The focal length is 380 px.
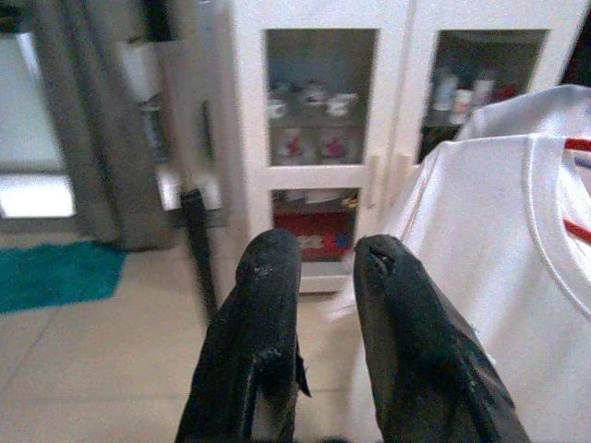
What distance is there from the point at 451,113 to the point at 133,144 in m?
0.844

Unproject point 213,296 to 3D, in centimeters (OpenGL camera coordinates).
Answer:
(-8.6, -7.5, -38.3)

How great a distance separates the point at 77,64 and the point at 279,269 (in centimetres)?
108.5

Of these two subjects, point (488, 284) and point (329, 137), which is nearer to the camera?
point (488, 284)

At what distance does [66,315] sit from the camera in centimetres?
108.0

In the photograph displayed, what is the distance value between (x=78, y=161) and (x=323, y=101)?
2.286ft

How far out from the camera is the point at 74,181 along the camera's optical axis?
3.513ft

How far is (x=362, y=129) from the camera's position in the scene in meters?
0.897

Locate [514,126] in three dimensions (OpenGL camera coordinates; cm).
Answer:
(21.7, 9.7, -37.2)

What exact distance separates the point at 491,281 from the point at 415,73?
61.4 cm

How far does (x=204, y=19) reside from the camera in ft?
3.336

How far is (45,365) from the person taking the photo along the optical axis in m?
0.944

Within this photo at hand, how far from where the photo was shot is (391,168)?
0.895m

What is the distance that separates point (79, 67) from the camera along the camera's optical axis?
0.928 metres

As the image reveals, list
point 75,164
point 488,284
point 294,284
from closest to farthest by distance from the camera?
point 294,284 → point 488,284 → point 75,164

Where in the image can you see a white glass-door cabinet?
(323, 138)

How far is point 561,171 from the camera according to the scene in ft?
1.141

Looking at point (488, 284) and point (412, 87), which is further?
point (412, 87)
